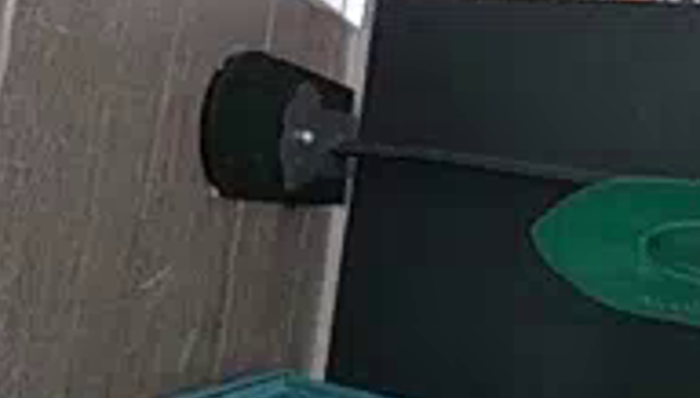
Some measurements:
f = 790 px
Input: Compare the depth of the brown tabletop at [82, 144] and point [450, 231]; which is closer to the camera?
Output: brown tabletop at [82, 144]
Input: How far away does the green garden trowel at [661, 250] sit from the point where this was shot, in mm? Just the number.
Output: 342
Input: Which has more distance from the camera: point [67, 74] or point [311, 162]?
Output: point [311, 162]
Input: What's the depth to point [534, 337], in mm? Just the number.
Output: 497
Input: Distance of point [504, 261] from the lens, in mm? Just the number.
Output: 507
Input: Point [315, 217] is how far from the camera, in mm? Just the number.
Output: 521
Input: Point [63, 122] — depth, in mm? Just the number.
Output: 308
